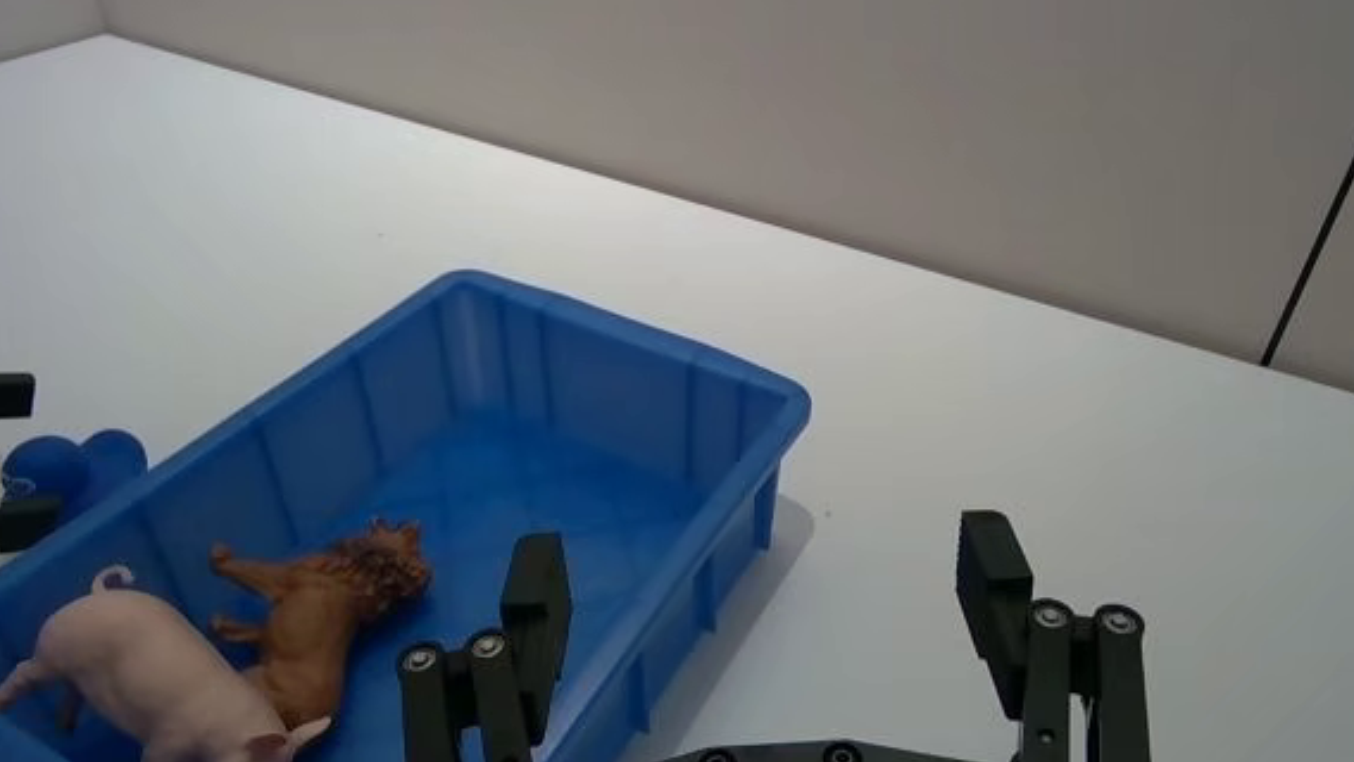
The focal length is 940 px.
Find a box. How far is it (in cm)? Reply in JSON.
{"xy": [696, 377], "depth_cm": 37.6}
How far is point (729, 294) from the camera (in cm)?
53.7
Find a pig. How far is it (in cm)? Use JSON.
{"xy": [158, 689], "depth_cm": 26.3}
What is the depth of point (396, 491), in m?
0.396
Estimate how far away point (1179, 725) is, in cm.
32.9
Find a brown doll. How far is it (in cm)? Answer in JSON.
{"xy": [315, 608], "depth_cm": 31.3}
